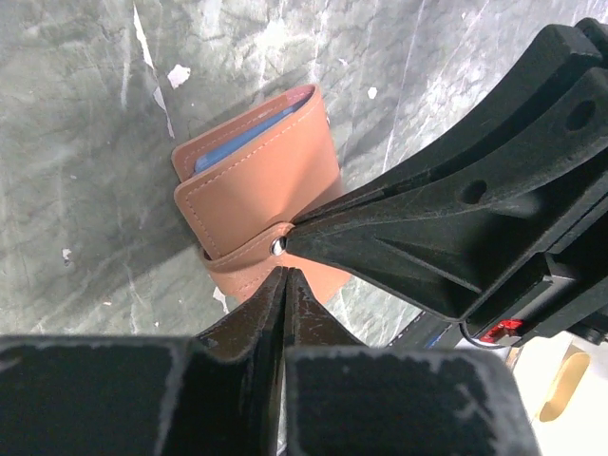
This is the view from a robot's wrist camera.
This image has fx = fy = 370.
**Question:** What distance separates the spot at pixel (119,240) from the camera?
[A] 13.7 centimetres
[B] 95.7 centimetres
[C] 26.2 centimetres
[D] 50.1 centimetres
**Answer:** A

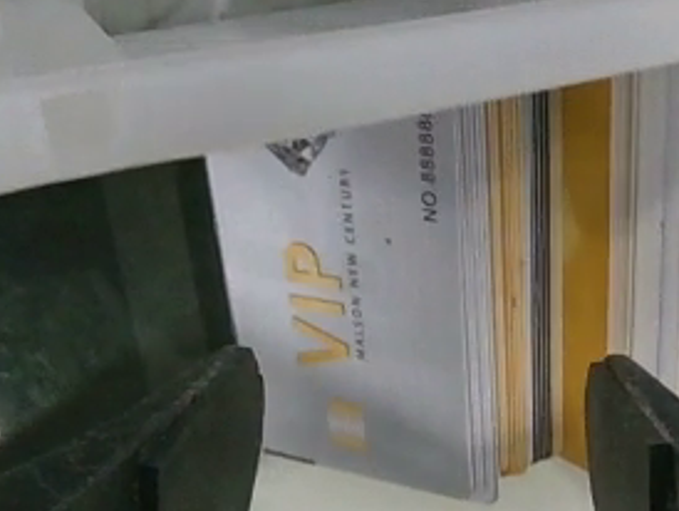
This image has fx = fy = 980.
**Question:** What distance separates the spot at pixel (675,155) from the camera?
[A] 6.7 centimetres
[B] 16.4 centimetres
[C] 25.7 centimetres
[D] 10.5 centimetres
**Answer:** B

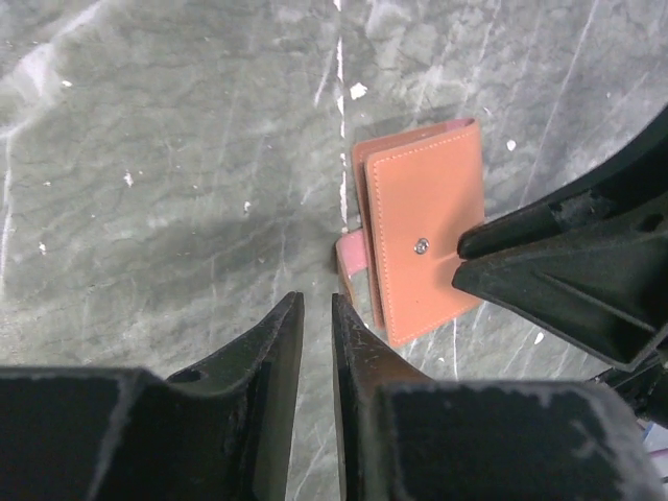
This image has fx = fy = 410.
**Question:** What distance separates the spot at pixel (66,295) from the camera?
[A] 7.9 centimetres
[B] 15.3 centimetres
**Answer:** B

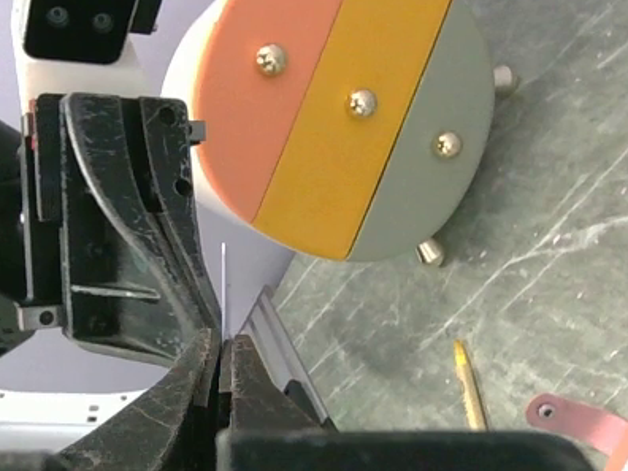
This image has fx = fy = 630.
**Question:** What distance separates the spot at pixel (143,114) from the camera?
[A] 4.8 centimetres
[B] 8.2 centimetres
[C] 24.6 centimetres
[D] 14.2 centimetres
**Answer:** C

